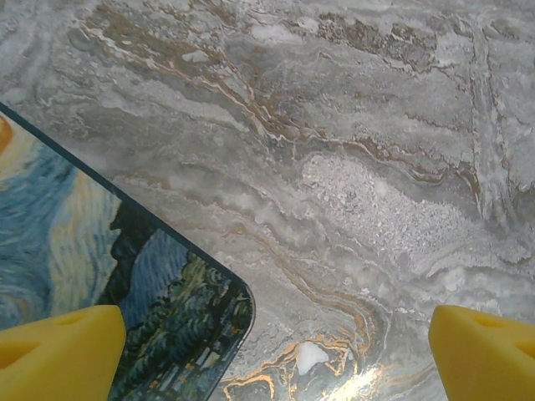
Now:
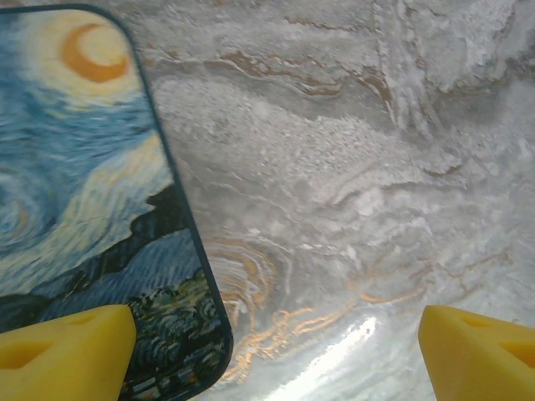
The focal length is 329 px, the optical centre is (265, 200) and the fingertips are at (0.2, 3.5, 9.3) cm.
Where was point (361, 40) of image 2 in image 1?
[461, 139]
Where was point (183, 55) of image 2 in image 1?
[329, 136]
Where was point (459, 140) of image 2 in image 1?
[530, 235]
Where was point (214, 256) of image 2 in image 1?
[333, 307]
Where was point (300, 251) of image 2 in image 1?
[397, 313]
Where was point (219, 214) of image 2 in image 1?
[341, 272]
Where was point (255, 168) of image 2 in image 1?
[371, 237]
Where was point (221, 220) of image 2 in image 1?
[342, 278]
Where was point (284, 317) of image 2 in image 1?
[380, 369]
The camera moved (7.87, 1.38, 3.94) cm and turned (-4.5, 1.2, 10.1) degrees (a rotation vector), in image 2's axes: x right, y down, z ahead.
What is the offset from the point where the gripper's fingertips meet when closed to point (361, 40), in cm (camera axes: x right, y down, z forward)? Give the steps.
In image 1: (461, 139)
Lens distortion: small
Corrected for the turn = (461, 139) rotated by (4.5, -1.2, -10.1) degrees = (440, 79)
Shift in x = 440 - 361 = 79 px
Pixels from centre = 440 - 265 = 175 px
Depth = (focal length * move right - pixels from centre * move ahead) / shift = (329 * 7.87 - 175 * 3.94) / 79 = (2589.23 - 689.5) / 79 = 1899.73 / 79 = 24.0 cm
Right of the camera = (x - centre x) * depth / focal length = (361 - 265) * 24.0 / 329 = 7.0 cm
Down from the camera = (y - centre y) * depth / focal length = (40 - 200) * 24.0 / 329 = -11.7 cm
From the fingertips = (right, down, depth) - fingertips = (7.0, -11.7, 24.0) - (0.2, 3.5, 9.3) = (6.8, -15.2, 14.7) cm
Is that point where the fingertips would close? no
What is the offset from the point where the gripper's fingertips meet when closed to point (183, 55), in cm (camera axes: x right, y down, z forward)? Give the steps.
In image 1: (329, 136)
Lens distortion: small
Corrected for the turn = (329, 136) rotated by (4.5, -1.2, -10.1) degrees = (308, 99)
Shift in x = 308 - 183 = 125 px
Pixels from centre = 308 - 265 = 43 px
Depth = (focal length * move right - pixels from centre * move ahead) / shift = (329 * 7.87 - 43 * 3.94) / 125 = (2589.23 - 169.42) / 125 = 2419.81 / 125 = 19.4 cm
Right of the camera = (x - centre x) * depth / focal length = (183 - 265) * 19.4 / 329 = -4.8 cm
Down from the camera = (y - centre y) * depth / focal length = (55 - 200) * 19.4 / 329 = -8.6 cm
From the fingertips = (right, down, depth) - fingertips = (-4.8, -8.6, 19.4) - (0.2, 3.5, 9.3) = (-5.0, -12.1, 10.1) cm
Is that point where the fingertips would close? no
